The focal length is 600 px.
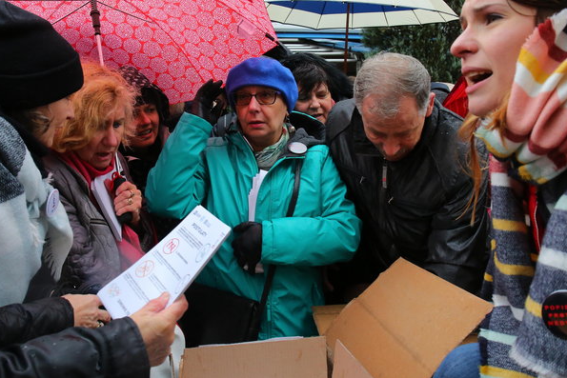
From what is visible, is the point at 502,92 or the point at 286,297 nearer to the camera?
the point at 502,92

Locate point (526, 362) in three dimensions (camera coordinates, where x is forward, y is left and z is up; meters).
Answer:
(1.25, -0.51, -0.36)

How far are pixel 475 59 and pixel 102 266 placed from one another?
1.59 meters

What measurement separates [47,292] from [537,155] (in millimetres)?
1527

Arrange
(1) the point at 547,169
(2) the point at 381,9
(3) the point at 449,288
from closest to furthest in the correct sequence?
1. (1) the point at 547,169
2. (3) the point at 449,288
3. (2) the point at 381,9

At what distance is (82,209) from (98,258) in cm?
20

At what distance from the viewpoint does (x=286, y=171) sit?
9.57 ft

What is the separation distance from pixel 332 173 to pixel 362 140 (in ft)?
0.73

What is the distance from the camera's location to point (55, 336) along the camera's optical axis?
145 cm

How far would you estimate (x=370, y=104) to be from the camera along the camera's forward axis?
2.75 m

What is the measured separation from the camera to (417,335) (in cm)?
216

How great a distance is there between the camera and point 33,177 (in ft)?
5.71

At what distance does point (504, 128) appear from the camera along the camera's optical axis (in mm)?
1332

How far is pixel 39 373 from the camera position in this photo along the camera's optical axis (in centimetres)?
136

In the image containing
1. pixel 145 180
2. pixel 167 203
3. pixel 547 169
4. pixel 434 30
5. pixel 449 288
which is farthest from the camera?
pixel 434 30

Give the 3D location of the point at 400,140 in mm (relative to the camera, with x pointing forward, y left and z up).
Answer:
(2754, -540, 224)

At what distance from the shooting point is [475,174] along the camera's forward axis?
1.78m

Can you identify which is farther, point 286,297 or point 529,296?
point 286,297

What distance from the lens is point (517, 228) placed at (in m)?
1.40

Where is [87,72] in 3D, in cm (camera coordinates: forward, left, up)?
(260, 86, 51)

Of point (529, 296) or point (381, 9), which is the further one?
point (381, 9)

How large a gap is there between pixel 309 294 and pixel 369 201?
54cm

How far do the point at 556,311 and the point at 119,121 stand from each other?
6.54ft
